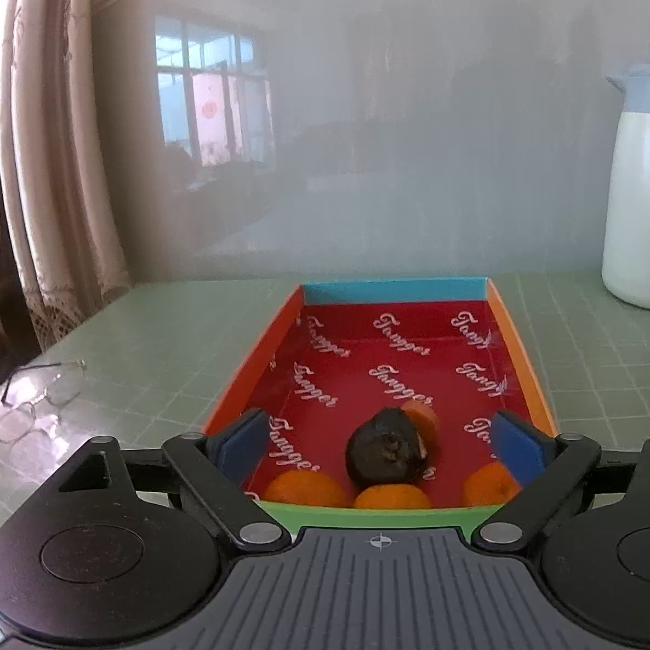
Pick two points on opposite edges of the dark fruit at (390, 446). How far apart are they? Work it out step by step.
Actual span ≈ 4.4 cm
Edge pixels: (345, 452), (424, 443)
Apparent span = √((424 - 345)² + (452 - 443)²) = 80 px
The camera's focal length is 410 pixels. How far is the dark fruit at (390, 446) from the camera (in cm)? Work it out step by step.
Distance = focal length · actual span / apparent span = 410 · 4.4 / 80 = 22.6 cm
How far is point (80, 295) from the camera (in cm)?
56.2
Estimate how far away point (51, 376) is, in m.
0.333
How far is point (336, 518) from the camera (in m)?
0.139
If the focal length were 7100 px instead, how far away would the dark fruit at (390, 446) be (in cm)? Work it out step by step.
Distance = focal length · actual span / apparent span = 7100 · 4.4 / 80 = 390.5 cm
